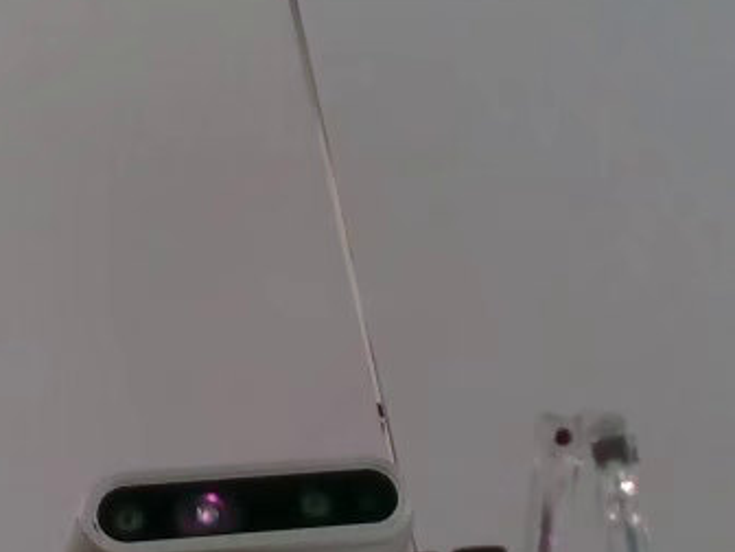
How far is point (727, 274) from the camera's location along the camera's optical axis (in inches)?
28.19

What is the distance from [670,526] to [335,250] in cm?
22.5

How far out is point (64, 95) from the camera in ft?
2.335

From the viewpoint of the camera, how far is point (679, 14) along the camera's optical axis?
2.396 ft

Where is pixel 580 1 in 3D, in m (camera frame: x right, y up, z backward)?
(0.115, 0.149, -0.729)

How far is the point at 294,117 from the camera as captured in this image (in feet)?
2.346

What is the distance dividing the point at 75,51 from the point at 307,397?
0.226 meters

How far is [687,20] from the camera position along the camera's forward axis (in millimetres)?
730

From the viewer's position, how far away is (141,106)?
0.713 metres

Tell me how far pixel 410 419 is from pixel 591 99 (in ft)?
0.652

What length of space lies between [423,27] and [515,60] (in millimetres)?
53

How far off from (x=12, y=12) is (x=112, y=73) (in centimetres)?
6.5

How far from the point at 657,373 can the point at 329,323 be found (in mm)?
175

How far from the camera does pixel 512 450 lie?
698 millimetres

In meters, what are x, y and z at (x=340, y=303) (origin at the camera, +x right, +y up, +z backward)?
(-0.015, -0.015, -0.704)

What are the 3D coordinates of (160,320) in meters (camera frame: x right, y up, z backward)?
(-0.110, -0.024, -0.699)

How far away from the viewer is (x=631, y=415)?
2.309 feet

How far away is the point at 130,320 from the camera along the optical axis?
69.9 cm
